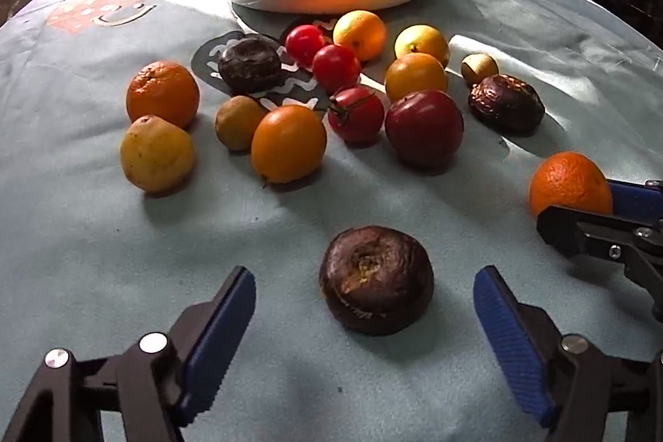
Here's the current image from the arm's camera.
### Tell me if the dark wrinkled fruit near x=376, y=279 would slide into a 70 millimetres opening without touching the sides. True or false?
true

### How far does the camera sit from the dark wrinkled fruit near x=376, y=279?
123 millimetres

